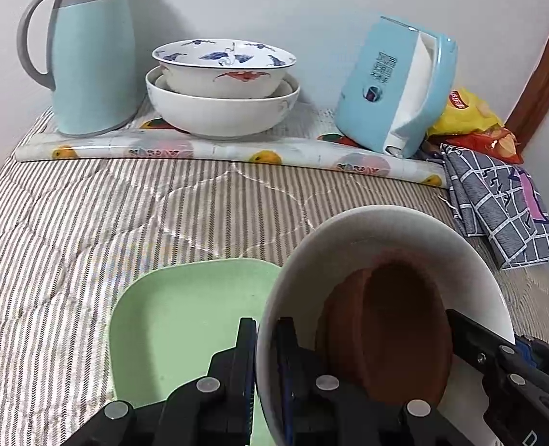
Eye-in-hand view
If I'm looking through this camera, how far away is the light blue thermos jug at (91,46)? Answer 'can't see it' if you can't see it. approximately 24.9 cm
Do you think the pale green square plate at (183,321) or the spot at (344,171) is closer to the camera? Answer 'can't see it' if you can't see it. the pale green square plate at (183,321)
